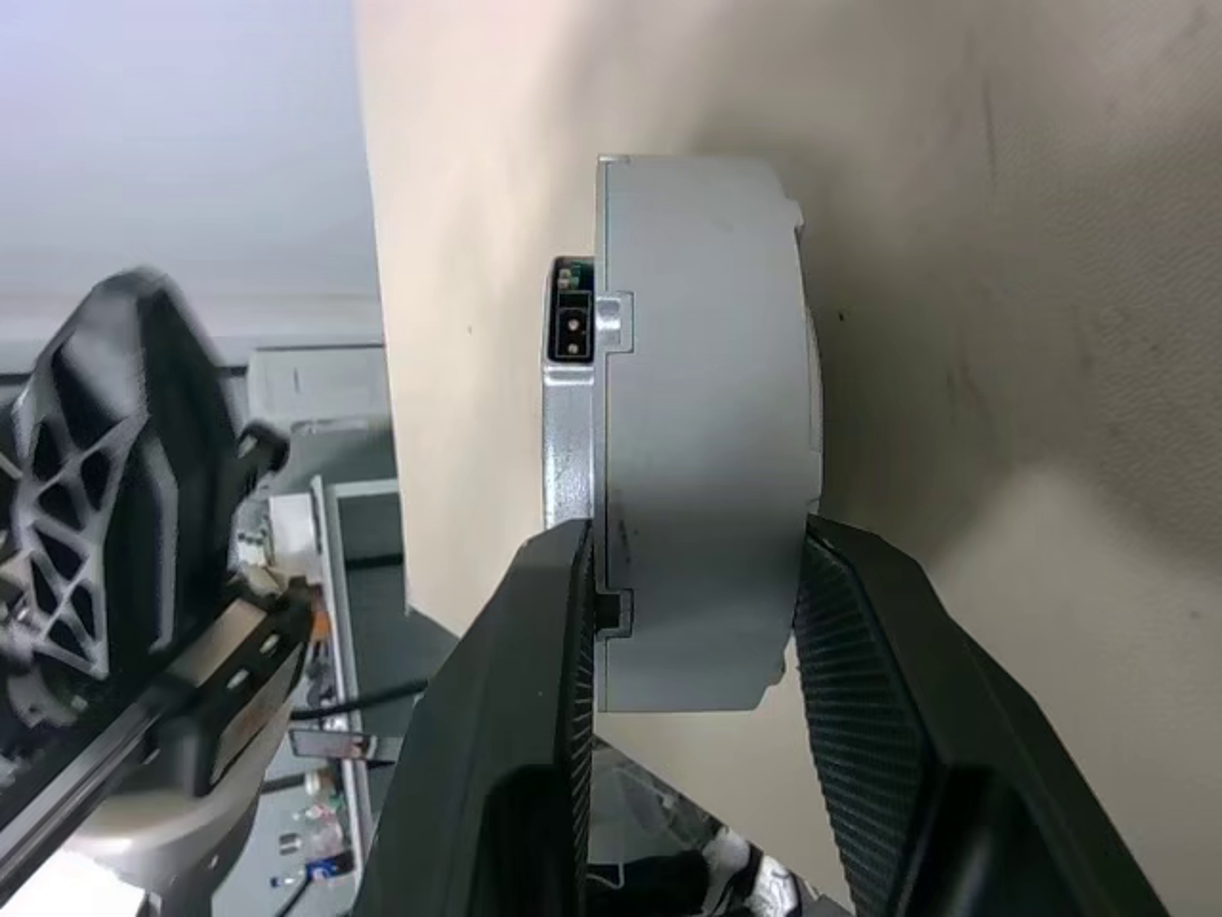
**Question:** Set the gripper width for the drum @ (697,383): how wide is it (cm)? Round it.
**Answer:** 3 centimetres

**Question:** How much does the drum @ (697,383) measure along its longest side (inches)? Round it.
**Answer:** 3 inches

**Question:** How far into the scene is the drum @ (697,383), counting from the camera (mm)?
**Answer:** 87 millimetres

